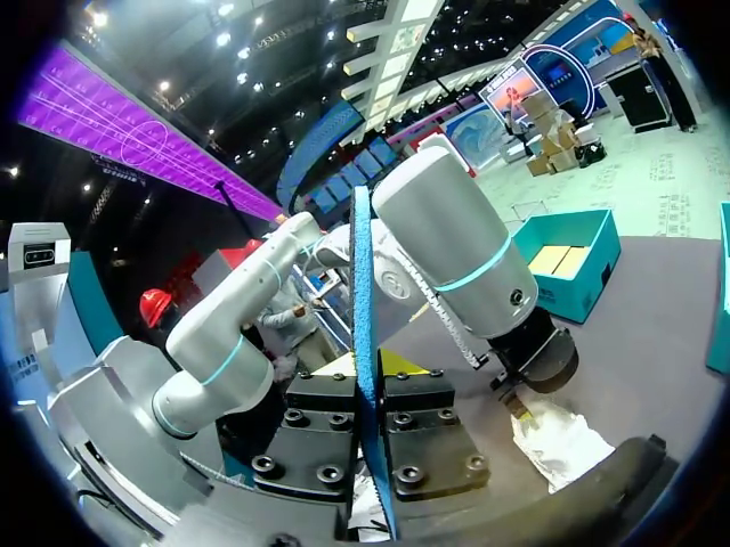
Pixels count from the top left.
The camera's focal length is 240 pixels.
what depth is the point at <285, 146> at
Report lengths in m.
7.4 m.
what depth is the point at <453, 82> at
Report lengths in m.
6.8 m.
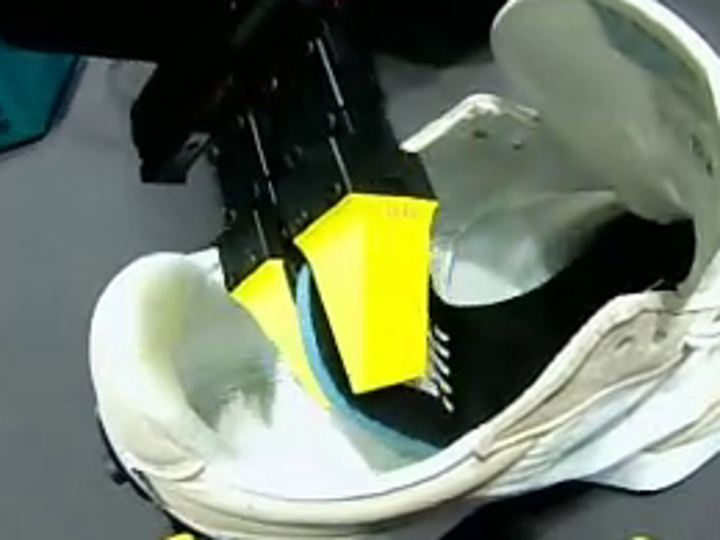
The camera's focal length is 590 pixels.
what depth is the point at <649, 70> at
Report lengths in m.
0.1 m.
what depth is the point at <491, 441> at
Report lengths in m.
0.1 m.
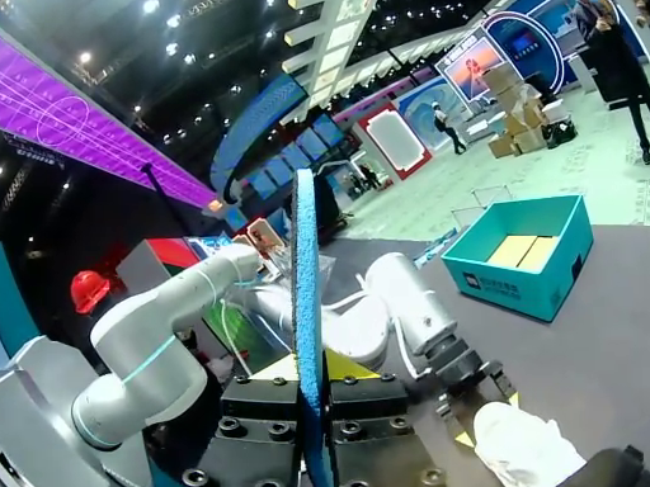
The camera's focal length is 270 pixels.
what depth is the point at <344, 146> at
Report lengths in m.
8.1 m.
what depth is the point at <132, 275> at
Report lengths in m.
4.4 m.
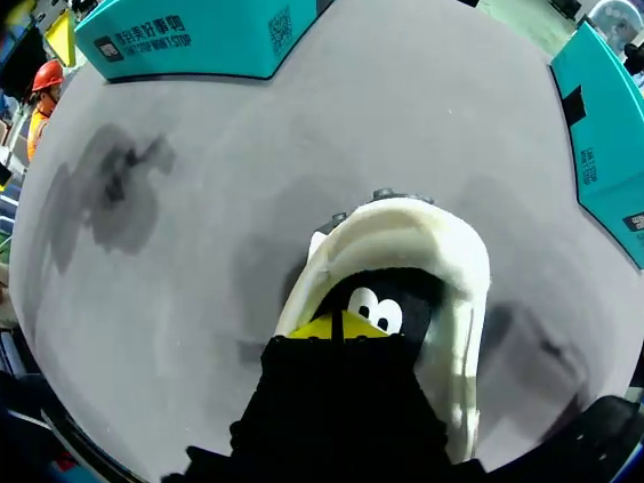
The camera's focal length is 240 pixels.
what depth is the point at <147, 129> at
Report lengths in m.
0.2 m.
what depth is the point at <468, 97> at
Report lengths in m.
0.2 m.
